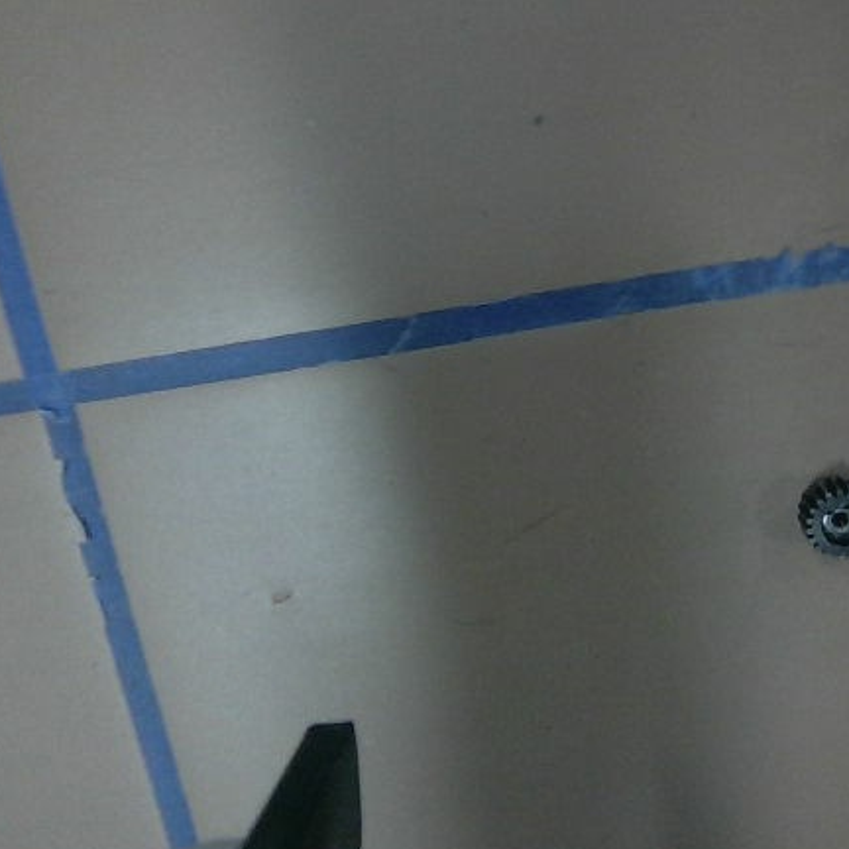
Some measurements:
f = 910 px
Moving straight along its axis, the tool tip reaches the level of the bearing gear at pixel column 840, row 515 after 10.9 centimetres.
